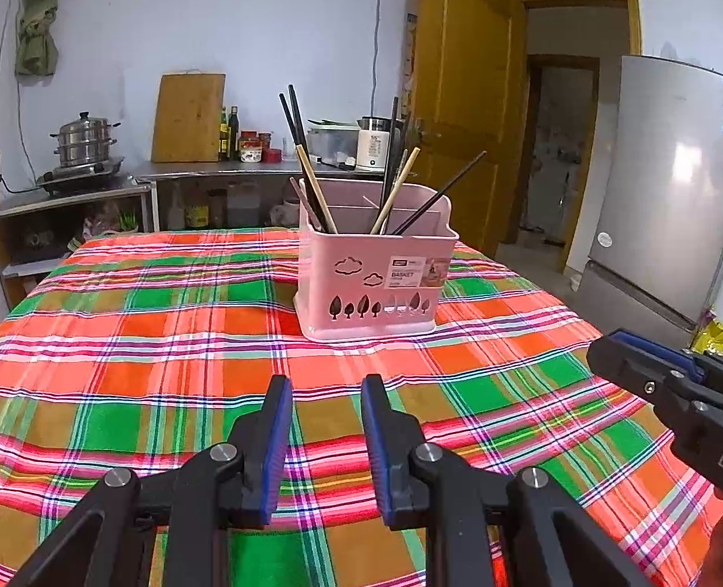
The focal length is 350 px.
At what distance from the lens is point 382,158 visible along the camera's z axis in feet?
4.72

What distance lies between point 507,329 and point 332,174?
112.0cm

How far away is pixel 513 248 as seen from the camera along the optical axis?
324.5cm

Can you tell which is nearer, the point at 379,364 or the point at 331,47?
the point at 379,364

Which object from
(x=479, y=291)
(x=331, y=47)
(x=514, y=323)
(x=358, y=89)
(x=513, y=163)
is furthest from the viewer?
(x=513, y=163)

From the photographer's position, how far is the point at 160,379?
249 millimetres

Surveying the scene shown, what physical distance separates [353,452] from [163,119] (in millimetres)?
1672

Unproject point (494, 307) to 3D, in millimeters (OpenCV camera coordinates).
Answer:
(174, 19, 439)

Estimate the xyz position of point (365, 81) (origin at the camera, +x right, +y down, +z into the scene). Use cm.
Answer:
(4.6, -114.8, 167.3)

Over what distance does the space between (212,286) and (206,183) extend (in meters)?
1.28

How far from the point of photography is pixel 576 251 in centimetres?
272.6

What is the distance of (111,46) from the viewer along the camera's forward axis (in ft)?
3.32

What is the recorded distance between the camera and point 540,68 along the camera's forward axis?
2700 mm

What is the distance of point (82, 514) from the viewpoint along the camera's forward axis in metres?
0.04

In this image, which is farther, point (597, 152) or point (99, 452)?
point (597, 152)

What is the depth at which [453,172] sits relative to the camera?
1.76 meters

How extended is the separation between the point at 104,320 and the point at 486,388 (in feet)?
1.28
